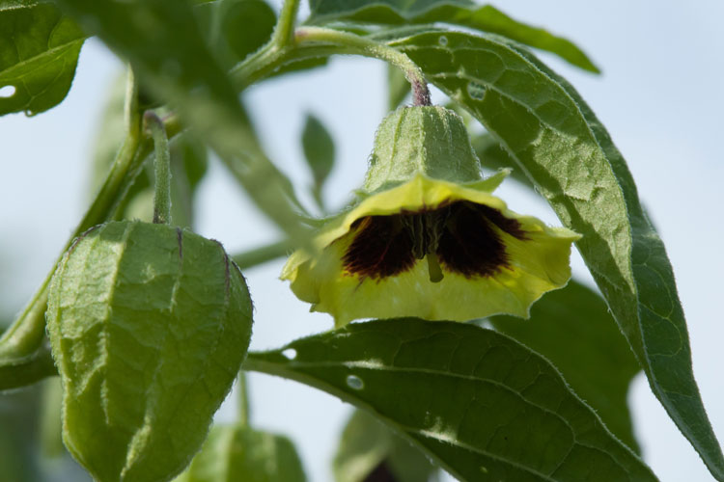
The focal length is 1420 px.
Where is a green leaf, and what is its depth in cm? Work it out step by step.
Location: (582, 351)
Edges: (542, 299), (638, 451)
Size in the image = √((638 - 542)² + (451 - 299)²) = 180 px
True size ≈ 1.3 cm
Depth = focal length · true size / size in the image = 1420 · 1.3 / 180 = 10.3 cm
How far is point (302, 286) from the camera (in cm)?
7.0
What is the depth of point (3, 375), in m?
0.069
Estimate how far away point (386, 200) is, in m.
0.065
